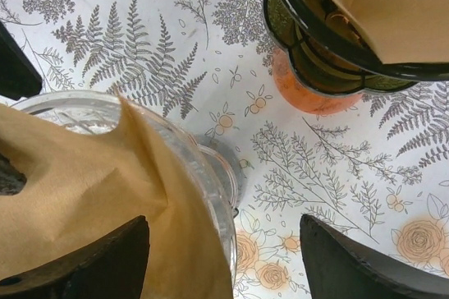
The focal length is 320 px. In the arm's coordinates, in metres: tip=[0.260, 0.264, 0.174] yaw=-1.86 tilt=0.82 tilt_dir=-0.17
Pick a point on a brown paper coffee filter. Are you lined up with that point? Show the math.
Brown paper coffee filter: pixel (391, 9)
Where the gripper would land if lowered vertically: (246, 193)
Offset right in the image ≈ 0.076 m
Offset up in the image ≈ 0.096 m
Image right, in the arm's axes = (cos(yaw), sin(yaw)) = (cos(-1.86), sin(-1.86)) = (-0.285, -0.958)
Image up, in the arm's axes = (-sin(yaw), cos(yaw)) = (0.958, -0.285)
Move = offset right × image right + offset up × image up = 0.076 × (-0.285, -0.958) + 0.096 × (0.958, -0.285) = (0.070, -0.100) m
New position = tip + move = (0.260, 0.264) + (0.070, -0.100) = (0.330, 0.164) m
Distance to move = √(0.070² + (-0.100)²) = 0.122 m
Lined up (within 0.02 m)? 0.122 ≥ 0.02, so no
